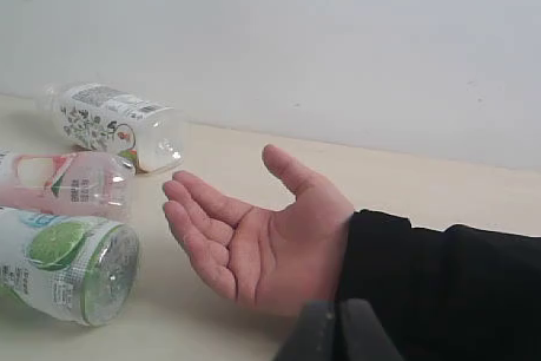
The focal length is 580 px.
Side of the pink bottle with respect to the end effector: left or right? left
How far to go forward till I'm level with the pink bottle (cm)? 32.6
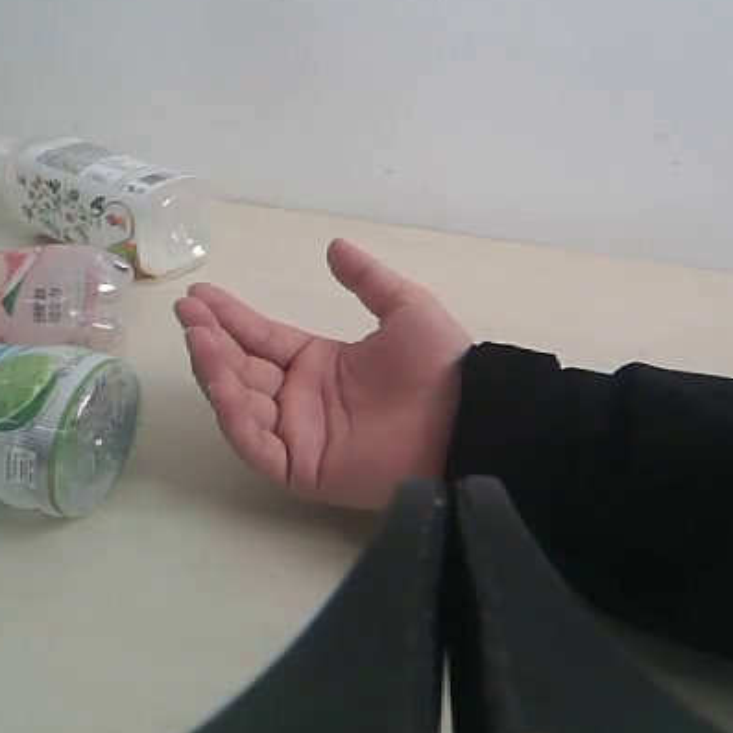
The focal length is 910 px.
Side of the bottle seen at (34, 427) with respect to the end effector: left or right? left
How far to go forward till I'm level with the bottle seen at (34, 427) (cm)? 19.1
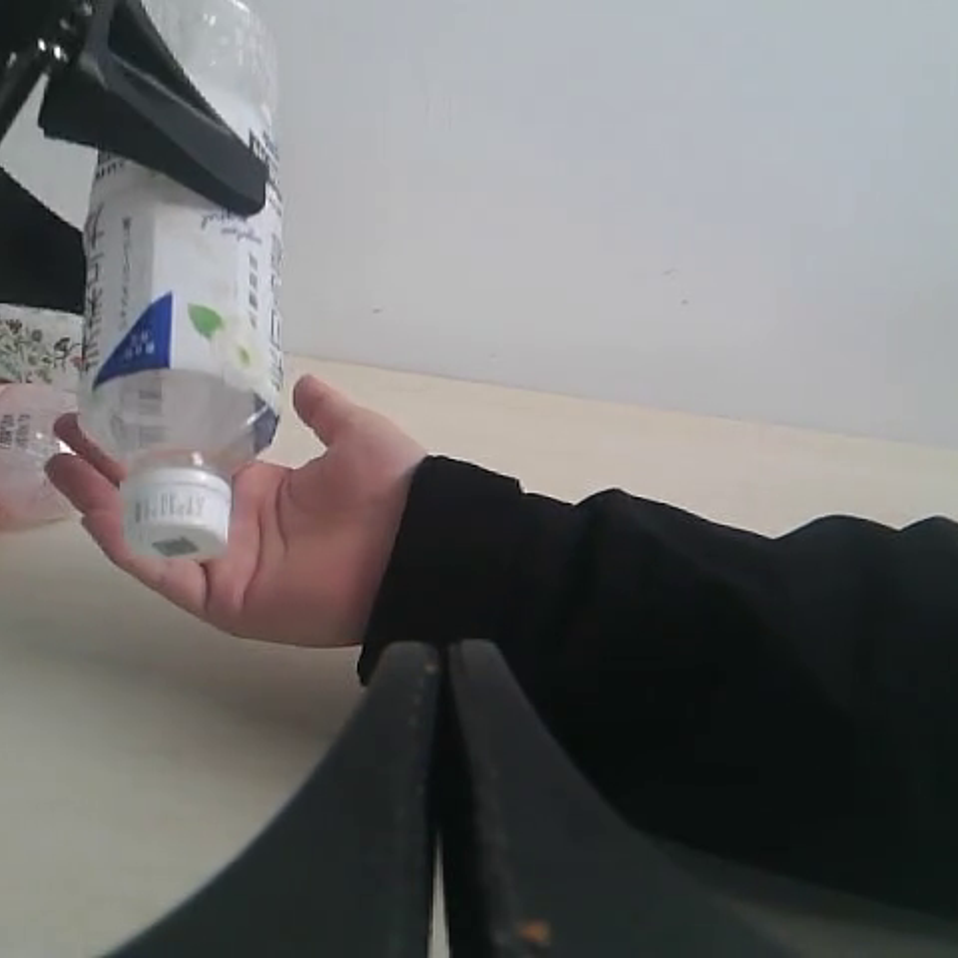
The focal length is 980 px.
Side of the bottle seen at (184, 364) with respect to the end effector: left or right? left
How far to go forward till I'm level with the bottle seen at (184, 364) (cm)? 12.7
